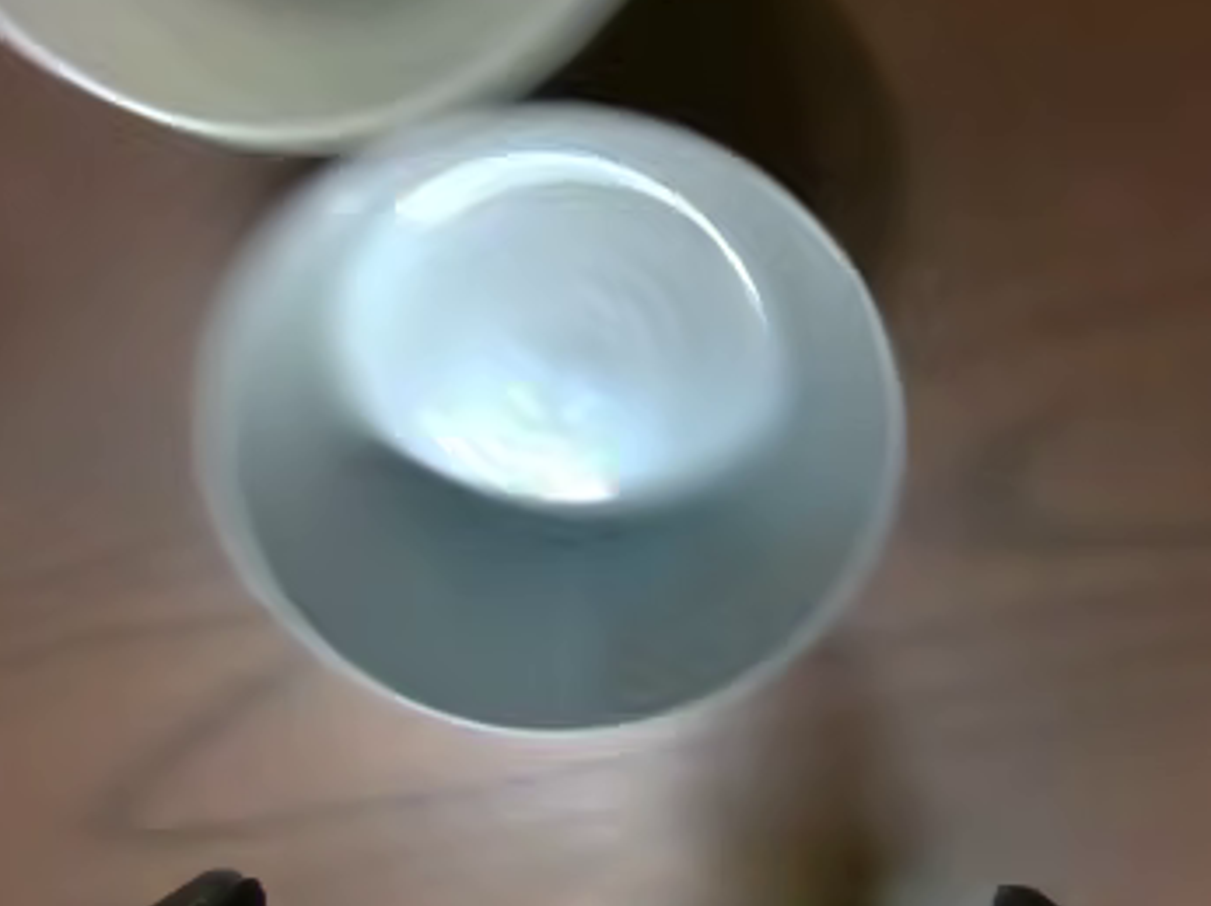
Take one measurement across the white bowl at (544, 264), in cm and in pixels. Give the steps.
True size ~ 12.2 cm
Edge pixels: (197, 418), (901, 418)
Size in pixels = 901 - 197 = 704 px
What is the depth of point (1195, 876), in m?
0.32
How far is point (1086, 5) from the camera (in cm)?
20.3
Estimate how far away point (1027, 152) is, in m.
0.22
